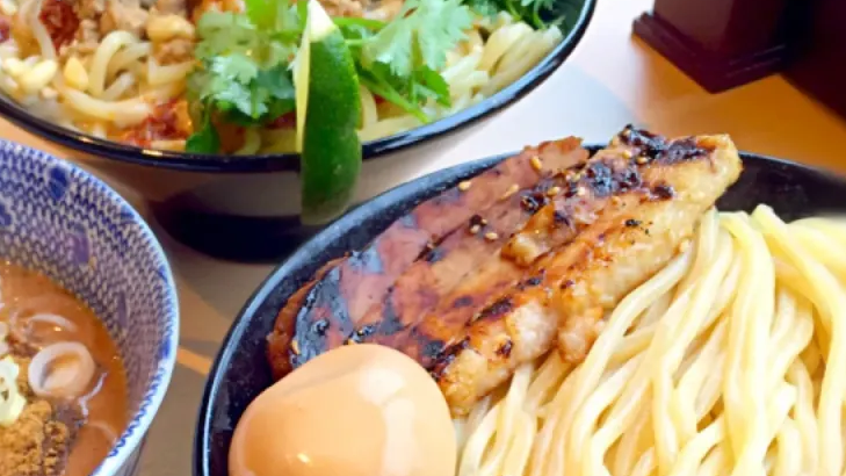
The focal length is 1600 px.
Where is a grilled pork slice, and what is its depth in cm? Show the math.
Location: (410, 247)
Edges: (268, 352), (573, 137)
Apparent span = √((573 - 268)² + (352 - 137)²) = 373 px
Real span ≈ 9.4 cm
Distance from the camera = focal length × real span / apparent span = 1600 × 9.4 / 373 = 40.3 cm
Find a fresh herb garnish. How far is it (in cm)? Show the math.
Location: (275, 40)
Edges: (189, 81), (468, 30)
Apparent span = √((468 - 189)² + (81 - 30)²) = 284 px
Real span ≈ 8.2 cm
Distance from the camera = focal length × real span / apparent span = 1600 × 8.2 / 284 = 46.2 cm
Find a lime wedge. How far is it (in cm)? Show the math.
Location: (325, 120)
Edges: (317, 1), (329, 221)
Apparent span = √((329 - 317)² + (221 - 1)²) = 220 px
Real span ≈ 5.8 cm
Distance from the camera = focal length × real span / apparent span = 1600 × 5.8 / 220 = 42.2 cm
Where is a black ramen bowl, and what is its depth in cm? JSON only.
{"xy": [221, 184], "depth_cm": 43.6}
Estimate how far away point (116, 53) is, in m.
0.507
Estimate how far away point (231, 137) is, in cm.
45.4
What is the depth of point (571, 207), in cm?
39.8
